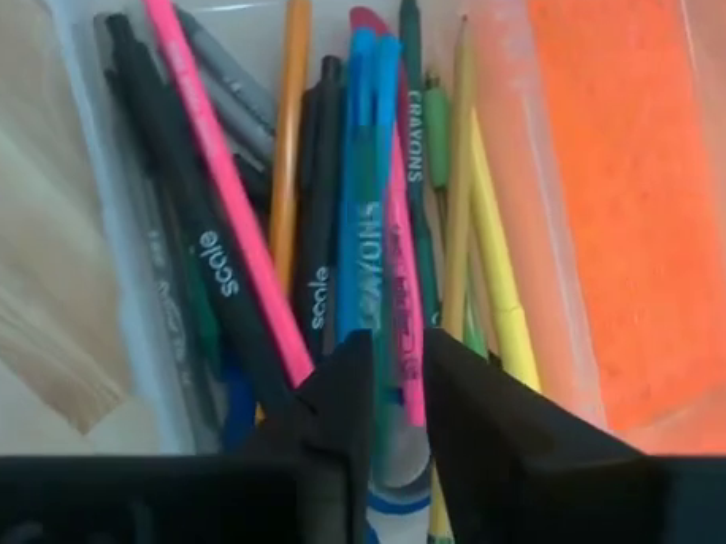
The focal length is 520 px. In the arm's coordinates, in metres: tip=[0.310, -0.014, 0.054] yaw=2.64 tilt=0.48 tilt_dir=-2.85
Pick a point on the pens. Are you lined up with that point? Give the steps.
Pens: pixel (314, 211)
Where the gripper would land: (329, 319)
Error right in the image ≈ -0.003 m
Error up in the image ≈ 0.033 m
Image right, in the arm's axes = (cos(yaw), sin(yaw)) = (cos(2.64), sin(2.64)) = (-0.877, 0.481)
Image up, in the arm's axes = (-sin(yaw), cos(yaw)) = (-0.481, -0.877)
Move = error right · image right + error up · image up = -0.003 · (-0.877, 0.481) + 0.033 · (-0.481, -0.877) = (-0.013, -0.030) m
Goal = tip + move = (0.310, -0.014) + (-0.013, -0.030) = (0.297, -0.044) m
Length of the move = √((-0.013)² + (-0.030)²) = 0.033 m
Lined up (within 0.02 m)? 0.033 ≥ 0.02, so no
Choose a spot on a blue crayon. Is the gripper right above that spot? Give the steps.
Blue crayon: pixel (371, 259)
Where the gripper would land: (329, 319)
Error right in the image ≈ 0.012 m
Error up in the image ≈ 0.018 m
Image right, in the arm's axes = (cos(yaw), sin(yaw)) = (cos(2.64), sin(2.64)) = (-0.877, 0.481)
Image up, in the arm's axes = (-sin(yaw), cos(yaw)) = (-0.481, -0.877)
Move = error right · image right + error up · image up = 0.012 · (-0.877, 0.481) + 0.018 · (-0.481, -0.877) = (-0.019, -0.010) m
Goal = tip + move = (0.310, -0.014) + (-0.019, -0.010) = (0.291, -0.024) m
Length of the move = √((-0.019)² + (-0.010)²) = 0.021 m
Lined up (within 0.02 m)? 0.021 ≥ 0.02, so no
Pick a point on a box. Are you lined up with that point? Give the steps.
Box: pixel (126, 162)
Where the gripper would land: (329, 319)
Error right in the image ≈ -0.057 m
Error up in the image ≈ 0.045 m
Image right, in the arm's axes = (cos(yaw), sin(yaw)) = (cos(2.64), sin(2.64)) = (-0.877, 0.481)
Image up, in the arm's axes = (-sin(yaw), cos(yaw)) = (-0.481, -0.877)
Move = error right · image right + error up · image up = -0.057 · (-0.877, 0.481) + 0.045 · (-0.481, -0.877) = (0.028, -0.067) m
Goal = tip + move = (0.310, -0.014) + (0.028, -0.067) = (0.338, -0.081) m
Length of the move = √(0.028² + (-0.067)²) = 0.073 m
Lined up (within 0.02 m)? 0.073 ≥ 0.02, so no
